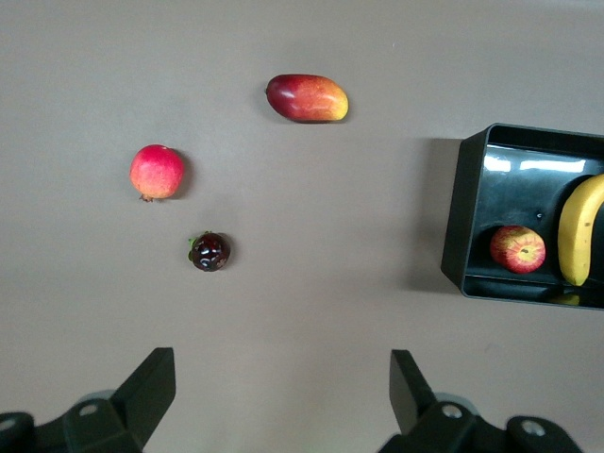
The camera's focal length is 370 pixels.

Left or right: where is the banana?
right

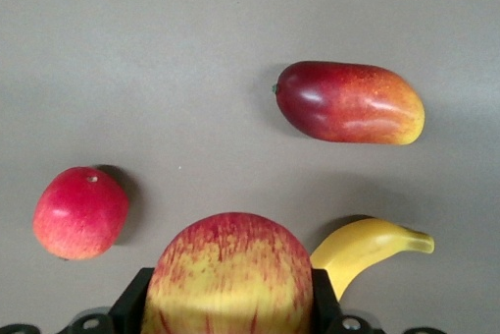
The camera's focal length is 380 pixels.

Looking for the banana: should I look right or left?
right

